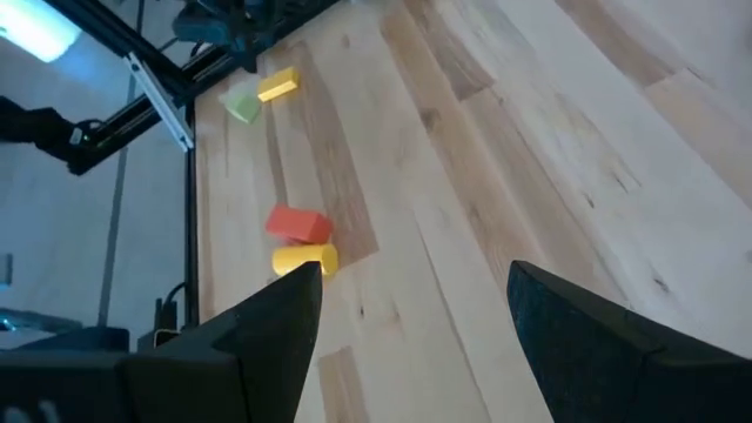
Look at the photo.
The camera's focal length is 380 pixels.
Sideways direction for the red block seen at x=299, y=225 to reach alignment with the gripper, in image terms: right.
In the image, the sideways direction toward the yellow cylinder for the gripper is left.
